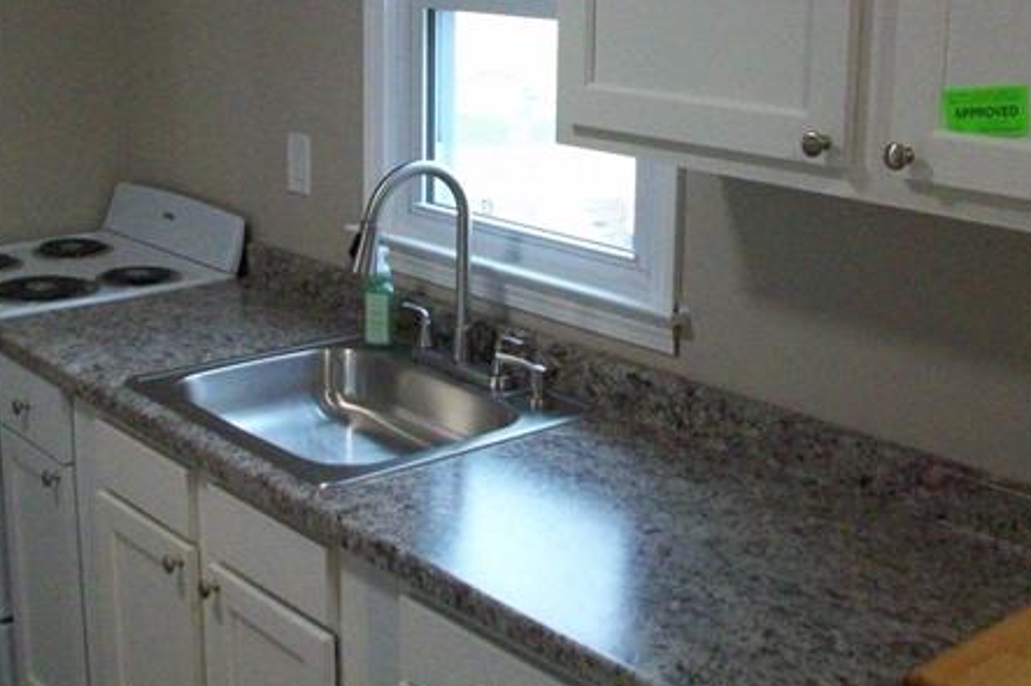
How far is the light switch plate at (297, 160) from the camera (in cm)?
315.0
